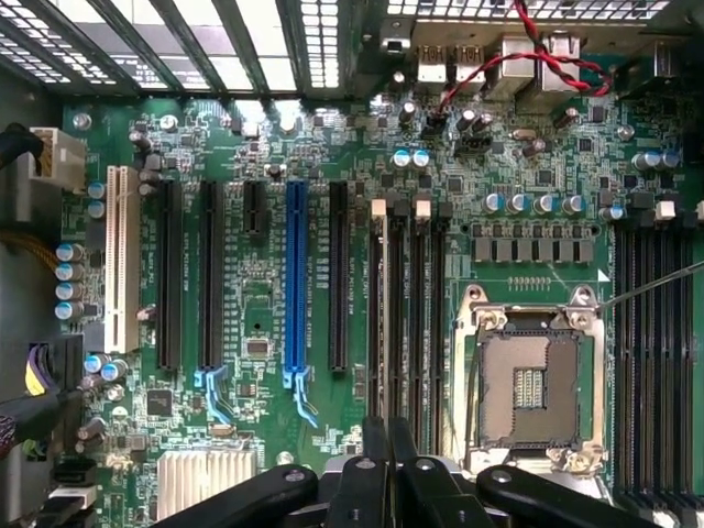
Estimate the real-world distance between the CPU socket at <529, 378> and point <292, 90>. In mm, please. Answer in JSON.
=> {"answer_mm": 183}
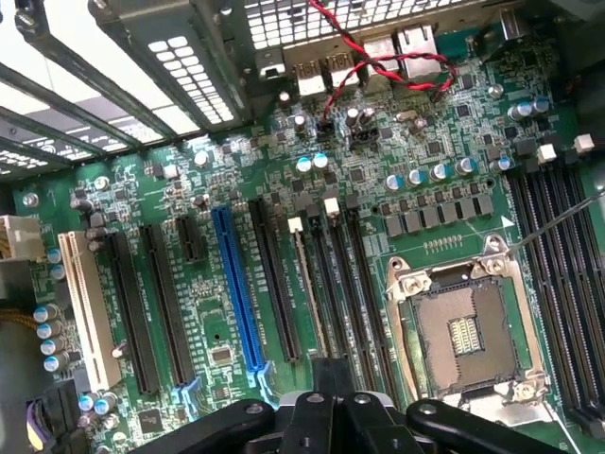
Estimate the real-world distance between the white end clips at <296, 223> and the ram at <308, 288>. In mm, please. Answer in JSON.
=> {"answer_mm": 40}
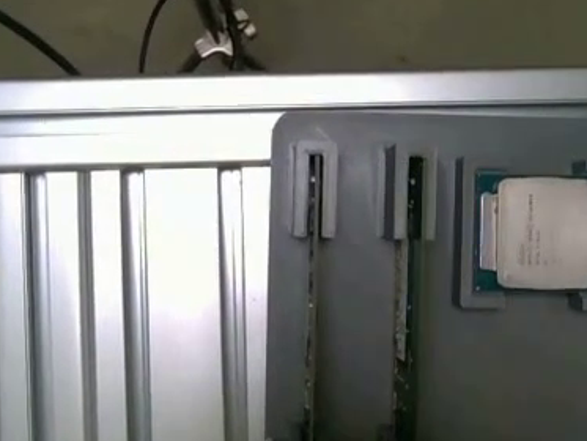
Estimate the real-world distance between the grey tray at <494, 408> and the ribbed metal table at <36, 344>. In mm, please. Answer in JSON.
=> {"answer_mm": 188}
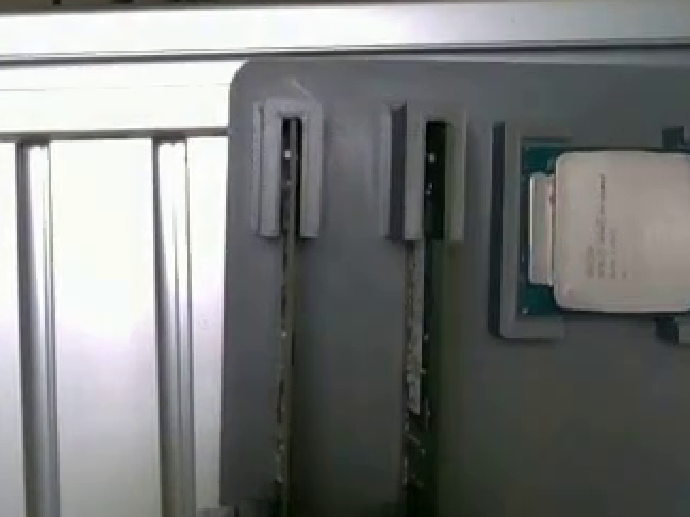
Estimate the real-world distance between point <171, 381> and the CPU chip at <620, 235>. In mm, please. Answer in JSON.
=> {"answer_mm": 130}
